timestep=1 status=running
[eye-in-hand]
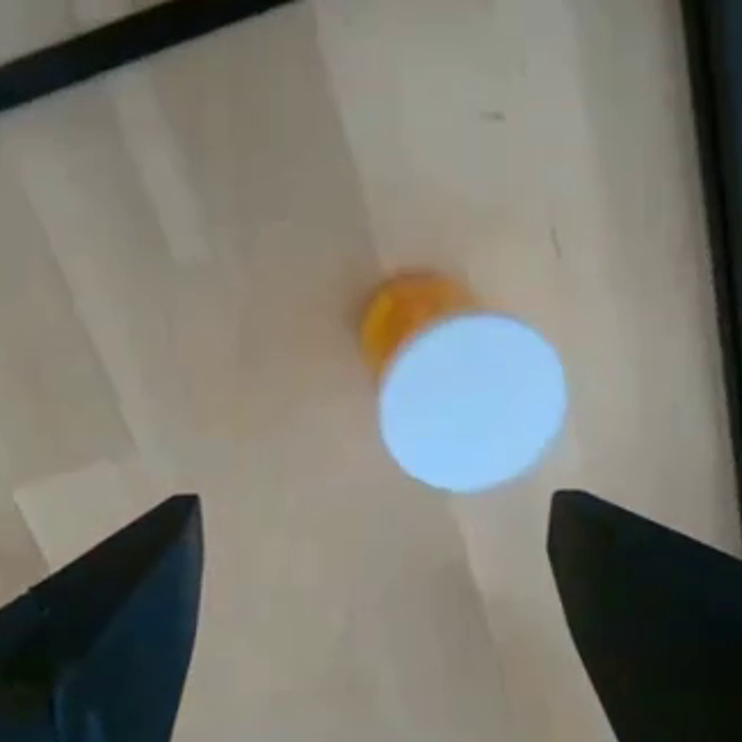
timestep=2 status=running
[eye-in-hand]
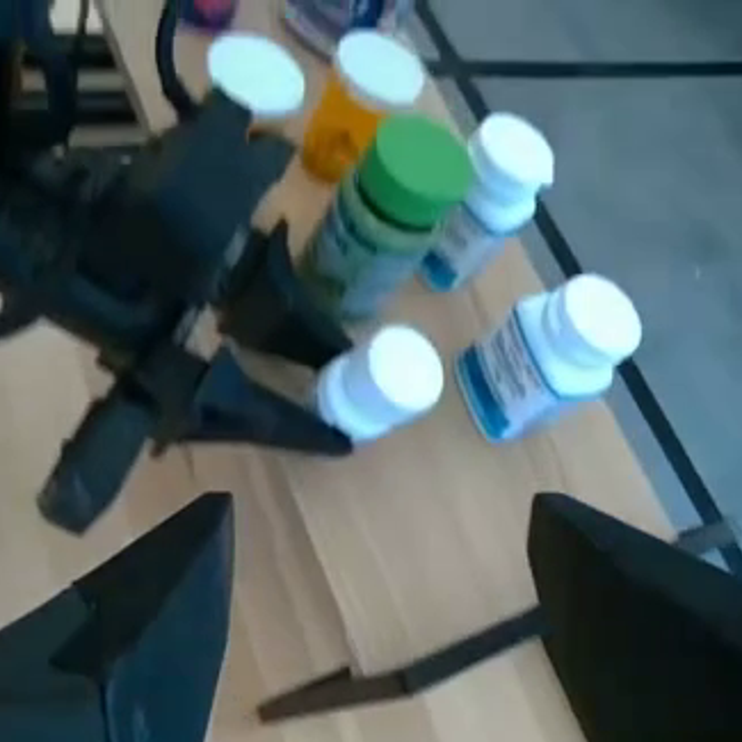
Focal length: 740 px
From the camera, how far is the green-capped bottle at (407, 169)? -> 0.288m.
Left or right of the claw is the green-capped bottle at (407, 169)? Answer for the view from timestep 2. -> Right.
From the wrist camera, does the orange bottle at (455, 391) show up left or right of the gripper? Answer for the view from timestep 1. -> Right.
